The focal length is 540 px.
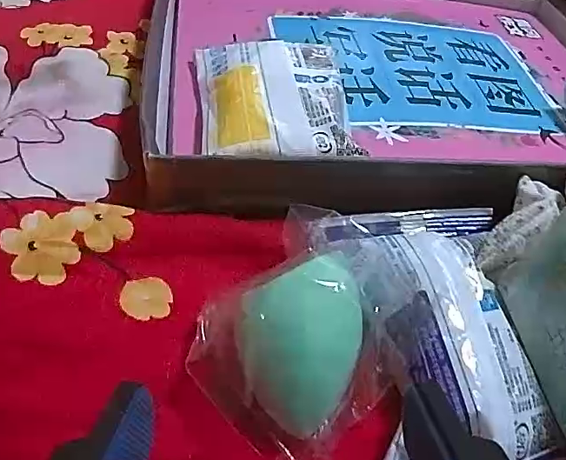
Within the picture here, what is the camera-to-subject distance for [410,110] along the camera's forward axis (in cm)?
26.9

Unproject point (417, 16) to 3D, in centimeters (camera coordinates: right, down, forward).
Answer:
(9.4, -15.0, 34.6)

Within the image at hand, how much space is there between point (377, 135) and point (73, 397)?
0.589 feet

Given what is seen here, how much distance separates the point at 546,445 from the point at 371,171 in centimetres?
11.7

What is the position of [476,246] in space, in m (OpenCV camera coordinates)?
(0.072, 0.006, 0.189)

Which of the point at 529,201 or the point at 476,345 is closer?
the point at 476,345

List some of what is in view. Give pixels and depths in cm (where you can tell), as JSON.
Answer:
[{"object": "shallow dark cardboard box", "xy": [158, 78]}, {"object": "white-and-blue flat plastic packet", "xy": [471, 340], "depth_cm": 16.0}, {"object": "white-and-yellow plastic packet", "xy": [262, 97], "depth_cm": 23.1}, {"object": "clear plastic bag", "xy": [302, 340]}]

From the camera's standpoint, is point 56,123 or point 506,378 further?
point 56,123

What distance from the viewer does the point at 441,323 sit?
16.3 cm

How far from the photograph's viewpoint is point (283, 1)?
338mm

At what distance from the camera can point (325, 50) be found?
0.272 m

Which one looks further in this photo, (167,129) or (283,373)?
(167,129)

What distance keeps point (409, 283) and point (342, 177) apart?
0.049 metres

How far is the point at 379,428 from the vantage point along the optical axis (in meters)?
0.162

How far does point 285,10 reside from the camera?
0.330m

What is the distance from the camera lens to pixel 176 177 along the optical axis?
191 mm

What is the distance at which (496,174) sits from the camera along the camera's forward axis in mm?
206

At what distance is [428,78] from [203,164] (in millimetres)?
165
